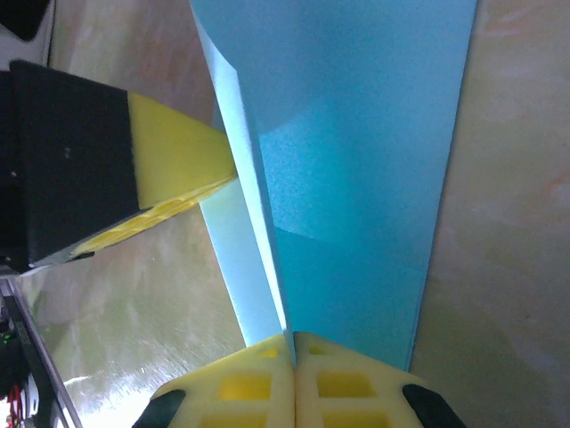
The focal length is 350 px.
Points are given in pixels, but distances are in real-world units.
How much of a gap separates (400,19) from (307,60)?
0.03 metres

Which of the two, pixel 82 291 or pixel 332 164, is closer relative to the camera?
pixel 332 164

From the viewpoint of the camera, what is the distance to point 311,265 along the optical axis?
10.6 centimetres

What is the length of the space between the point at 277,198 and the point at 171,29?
0.12 meters

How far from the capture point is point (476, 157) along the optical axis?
0.08 m

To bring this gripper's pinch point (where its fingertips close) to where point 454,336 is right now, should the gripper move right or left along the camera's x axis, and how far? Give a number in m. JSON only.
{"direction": "right", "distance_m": 0.037}

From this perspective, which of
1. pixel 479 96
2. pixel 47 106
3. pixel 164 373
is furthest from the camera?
pixel 164 373

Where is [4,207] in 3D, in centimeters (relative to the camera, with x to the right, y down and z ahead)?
(-8.7, -0.2, 10.5)

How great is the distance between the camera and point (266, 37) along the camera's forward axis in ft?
0.40

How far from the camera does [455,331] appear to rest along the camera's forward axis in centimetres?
7.9

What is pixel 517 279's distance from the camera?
71 millimetres

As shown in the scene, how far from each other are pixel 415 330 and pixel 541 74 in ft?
0.20

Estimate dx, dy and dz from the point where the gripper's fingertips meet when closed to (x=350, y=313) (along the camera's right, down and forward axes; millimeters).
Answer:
(16, -9, 3)

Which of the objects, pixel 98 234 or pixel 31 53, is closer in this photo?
pixel 98 234

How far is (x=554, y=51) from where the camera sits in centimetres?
6.8

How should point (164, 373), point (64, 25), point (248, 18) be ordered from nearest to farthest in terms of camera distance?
point (248, 18), point (164, 373), point (64, 25)

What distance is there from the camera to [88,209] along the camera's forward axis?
0.10 m

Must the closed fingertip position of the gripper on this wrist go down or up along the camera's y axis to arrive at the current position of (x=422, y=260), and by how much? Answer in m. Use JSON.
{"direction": "up", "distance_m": 0.025}

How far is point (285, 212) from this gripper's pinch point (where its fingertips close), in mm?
43

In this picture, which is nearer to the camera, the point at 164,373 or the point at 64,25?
the point at 164,373

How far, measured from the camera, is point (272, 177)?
118mm

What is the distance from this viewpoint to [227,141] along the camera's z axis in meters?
0.12

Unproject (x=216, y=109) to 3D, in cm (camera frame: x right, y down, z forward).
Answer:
(-3.0, -4.4, 14.5)

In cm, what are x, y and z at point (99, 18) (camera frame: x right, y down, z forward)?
(-13.6, -14.2, 24.8)

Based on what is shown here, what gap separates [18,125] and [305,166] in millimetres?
84

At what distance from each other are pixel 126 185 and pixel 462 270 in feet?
0.30

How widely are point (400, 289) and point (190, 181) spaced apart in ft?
0.23
